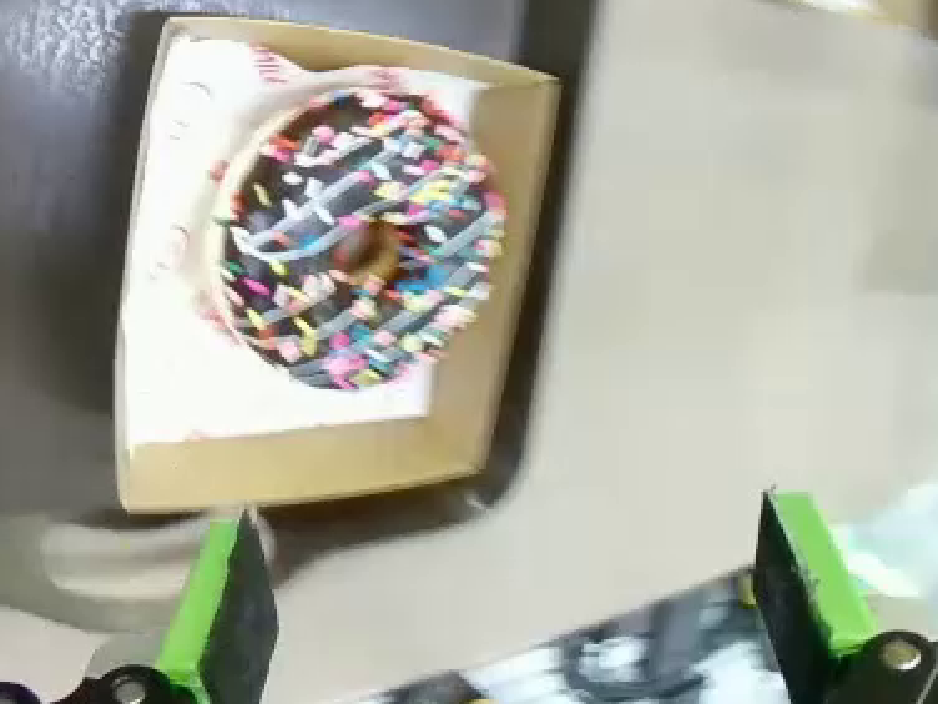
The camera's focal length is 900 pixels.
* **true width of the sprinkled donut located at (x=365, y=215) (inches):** 3.7
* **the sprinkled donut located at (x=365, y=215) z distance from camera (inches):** 10.3
